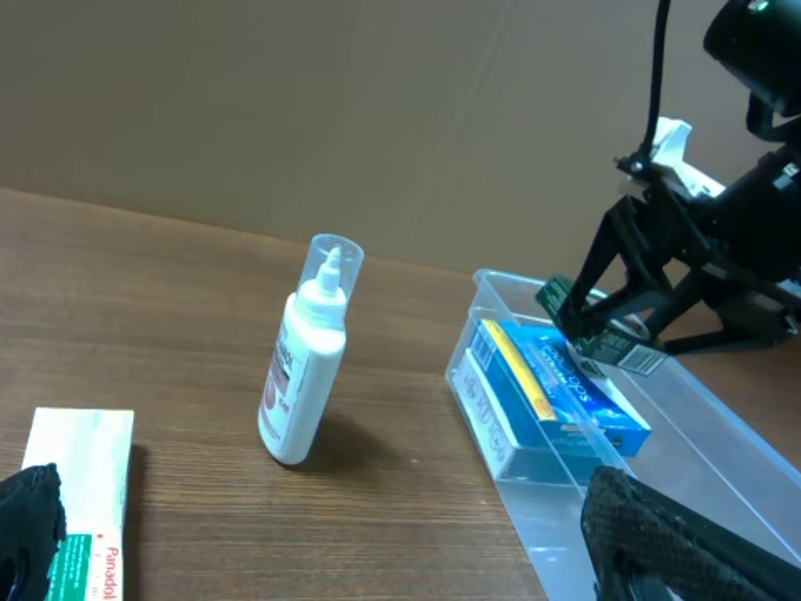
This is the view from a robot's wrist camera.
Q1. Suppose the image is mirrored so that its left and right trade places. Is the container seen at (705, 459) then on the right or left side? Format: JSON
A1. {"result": "left"}

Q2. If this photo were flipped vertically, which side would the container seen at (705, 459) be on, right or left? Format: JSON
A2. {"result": "right"}

